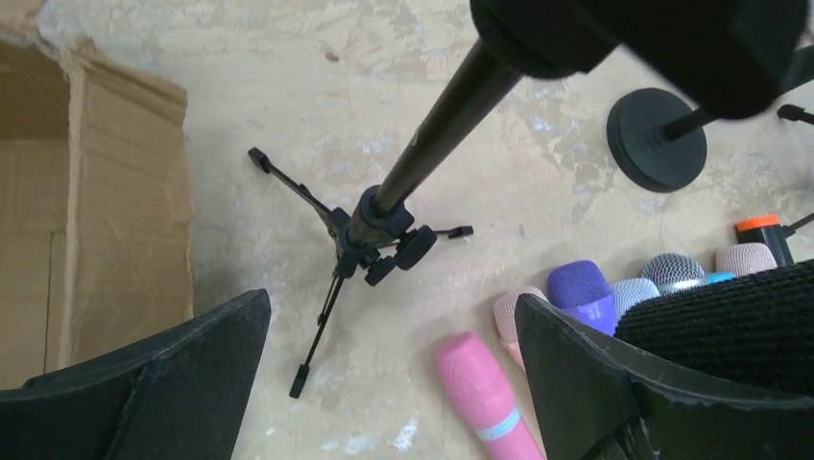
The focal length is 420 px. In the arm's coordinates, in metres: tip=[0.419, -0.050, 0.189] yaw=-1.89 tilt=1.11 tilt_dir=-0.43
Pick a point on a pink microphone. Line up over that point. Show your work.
Pink microphone: pixel (473, 378)
Where the gripper would land: (349, 321)
Error right in the image ≈ 0.083 m
Error up in the image ≈ -0.038 m
Image right, in the arm's axes = (cos(yaw), sin(yaw)) = (cos(-1.89), sin(-1.89)) = (-0.314, -0.949)
Image up, in the arm's axes = (-sin(yaw), cos(yaw)) = (0.949, -0.314)
Move = error right × image right + error up × image up = 0.083 × (-0.314, -0.949) + (-0.038) × (0.949, -0.314) = (-0.062, -0.067) m
Target = tip + move = (0.419, -0.050) + (-0.062, -0.067) = (0.357, -0.117) m
Length of the move = √((-0.062)² + (-0.067)²) = 0.091 m
Lined up to begin with (within 0.02 m)? 0.091 ≥ 0.02, so no
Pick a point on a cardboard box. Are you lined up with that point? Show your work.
Cardboard box: pixel (94, 167)
Where the gripper would land: (349, 321)
Error right in the image ≈ -0.123 m
Error up in the image ≈ 0.057 m
Image right, in the arm's axes = (cos(yaw), sin(yaw)) = (cos(-1.89), sin(-1.89)) = (-0.314, -0.949)
Image up, in the arm's axes = (-sin(yaw), cos(yaw)) = (0.949, -0.314)
Move = error right × image right + error up × image up = -0.123 × (-0.314, -0.949) + 0.057 × (0.949, -0.314) = (0.093, 0.099) m
Target = tip + move = (0.419, -0.050) + (0.093, 0.099) = (0.512, 0.049) m
Length of the move = √(0.093² + 0.099²) = 0.136 m
Lined up (within 0.02 m)? 0.136 ≥ 0.02, so no
